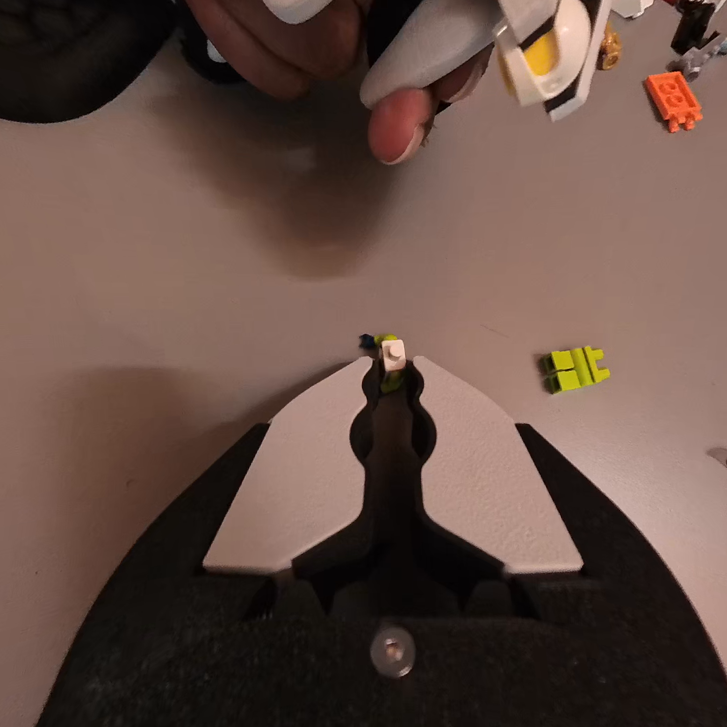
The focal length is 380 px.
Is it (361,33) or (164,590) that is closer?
(164,590)

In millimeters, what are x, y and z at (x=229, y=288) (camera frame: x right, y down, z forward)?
(-53, -30, 159)

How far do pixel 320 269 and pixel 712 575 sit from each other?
18.7 centimetres

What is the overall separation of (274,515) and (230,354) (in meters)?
0.09

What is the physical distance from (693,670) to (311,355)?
0.431 feet

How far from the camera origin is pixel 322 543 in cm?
6.6

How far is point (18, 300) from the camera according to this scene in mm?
161

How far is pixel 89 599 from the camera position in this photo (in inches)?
5.13

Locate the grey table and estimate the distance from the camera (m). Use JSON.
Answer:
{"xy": [188, 277], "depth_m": 0.161}

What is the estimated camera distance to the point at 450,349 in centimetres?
14.9

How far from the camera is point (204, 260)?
16.3 cm

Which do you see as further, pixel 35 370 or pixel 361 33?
pixel 35 370

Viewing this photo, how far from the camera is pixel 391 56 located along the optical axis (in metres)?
0.10

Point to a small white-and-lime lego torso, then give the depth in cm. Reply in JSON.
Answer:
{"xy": [392, 358], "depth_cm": 13.4}

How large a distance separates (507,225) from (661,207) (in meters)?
0.07

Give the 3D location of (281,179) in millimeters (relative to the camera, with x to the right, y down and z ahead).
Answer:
(-34, -79, 172)

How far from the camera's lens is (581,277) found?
15.4cm

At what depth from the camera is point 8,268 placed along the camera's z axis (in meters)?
0.17
